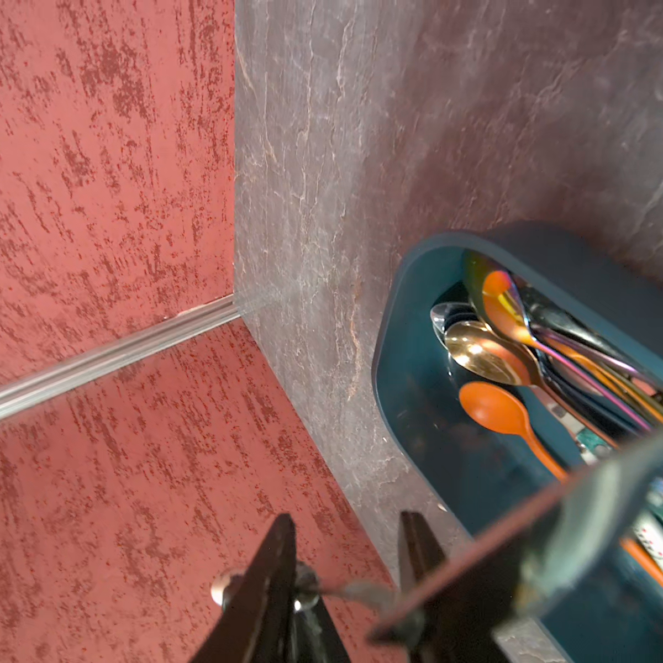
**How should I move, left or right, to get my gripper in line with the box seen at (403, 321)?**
That's right.

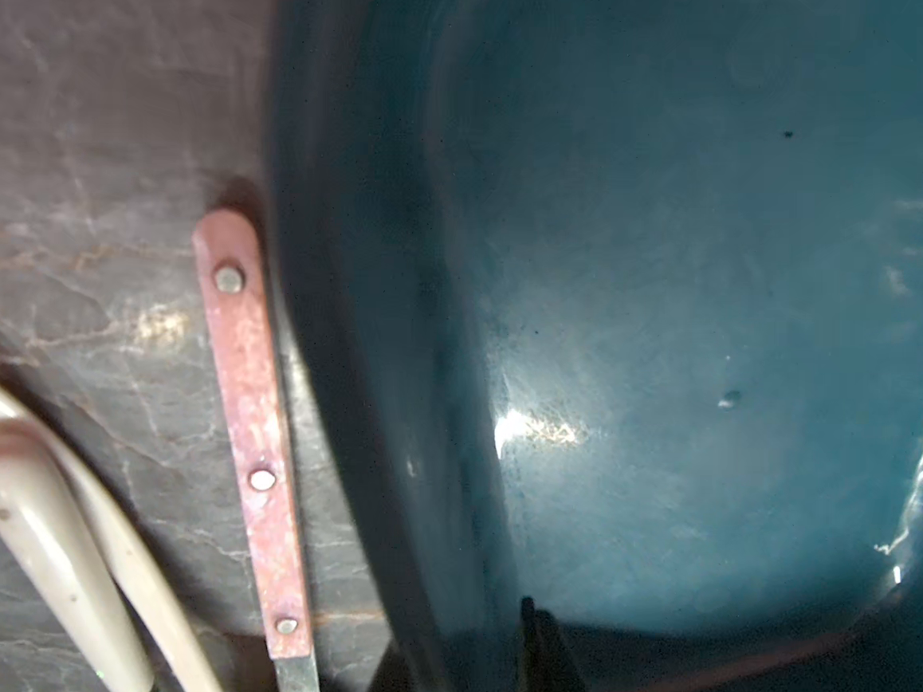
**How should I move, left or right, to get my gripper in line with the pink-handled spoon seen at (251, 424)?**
That's left.

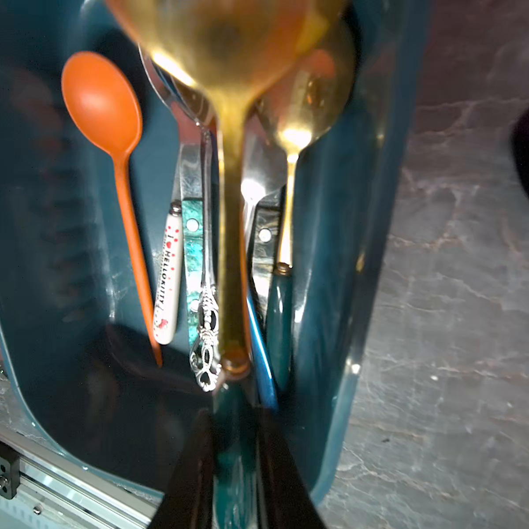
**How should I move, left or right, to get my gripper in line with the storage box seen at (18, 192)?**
That's left.

